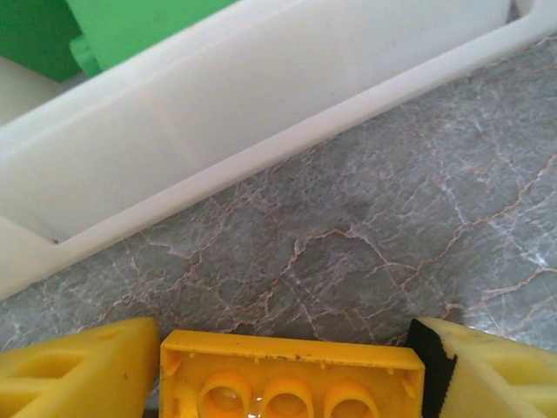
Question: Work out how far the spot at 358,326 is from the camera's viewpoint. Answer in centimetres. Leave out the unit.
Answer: 9.4

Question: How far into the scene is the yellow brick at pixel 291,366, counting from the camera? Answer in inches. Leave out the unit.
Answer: 3.1

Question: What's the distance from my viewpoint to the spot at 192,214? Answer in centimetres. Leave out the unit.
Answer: 9.5

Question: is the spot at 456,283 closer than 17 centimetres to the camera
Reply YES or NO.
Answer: YES

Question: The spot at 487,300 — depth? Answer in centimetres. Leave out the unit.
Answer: 9.1

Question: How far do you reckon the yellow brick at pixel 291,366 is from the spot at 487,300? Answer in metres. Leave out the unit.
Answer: 0.056

